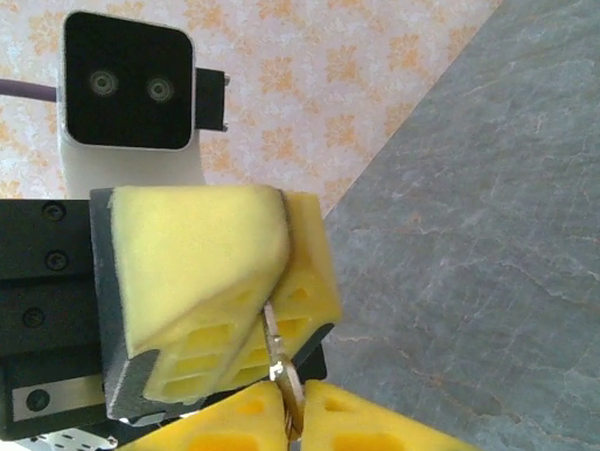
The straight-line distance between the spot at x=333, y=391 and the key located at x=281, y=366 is 11 millimetres.
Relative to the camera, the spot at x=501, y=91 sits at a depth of 470 millimetres.
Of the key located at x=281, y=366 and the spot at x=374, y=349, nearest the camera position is the key located at x=281, y=366.
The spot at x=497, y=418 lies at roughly 276 millimetres from the camera.
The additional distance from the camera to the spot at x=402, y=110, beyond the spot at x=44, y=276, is 560 millimetres.
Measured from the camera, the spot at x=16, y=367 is 125 millimetres away.
